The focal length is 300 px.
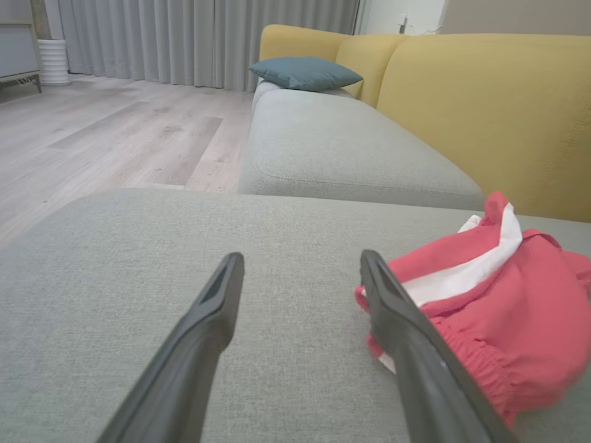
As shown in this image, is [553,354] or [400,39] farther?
[400,39]

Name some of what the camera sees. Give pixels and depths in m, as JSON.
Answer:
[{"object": "blue pillow", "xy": [305, 72], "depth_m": 1.577}, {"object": "yellow backrest", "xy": [521, 111], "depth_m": 0.656}]

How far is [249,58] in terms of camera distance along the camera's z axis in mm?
3357

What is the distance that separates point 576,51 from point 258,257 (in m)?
0.750

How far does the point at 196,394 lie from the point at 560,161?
2.527 feet

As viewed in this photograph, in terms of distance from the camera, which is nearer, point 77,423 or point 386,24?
point 77,423

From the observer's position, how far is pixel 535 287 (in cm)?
24.9

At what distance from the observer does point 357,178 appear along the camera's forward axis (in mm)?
630

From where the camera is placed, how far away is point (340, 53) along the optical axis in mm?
2408

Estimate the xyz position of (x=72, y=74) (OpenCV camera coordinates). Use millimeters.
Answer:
(-2360, -1557, 3186)

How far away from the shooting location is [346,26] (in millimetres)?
3272

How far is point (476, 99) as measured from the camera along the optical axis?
0.807m

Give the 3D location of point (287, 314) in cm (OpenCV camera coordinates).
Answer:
(-0.7, 7.5, 23.9)

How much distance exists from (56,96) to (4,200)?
1807 mm

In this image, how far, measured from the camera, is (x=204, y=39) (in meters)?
3.228

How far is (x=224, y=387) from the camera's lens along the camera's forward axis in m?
0.186

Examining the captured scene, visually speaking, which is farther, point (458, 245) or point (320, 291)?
point (458, 245)

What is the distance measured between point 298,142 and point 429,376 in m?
0.698
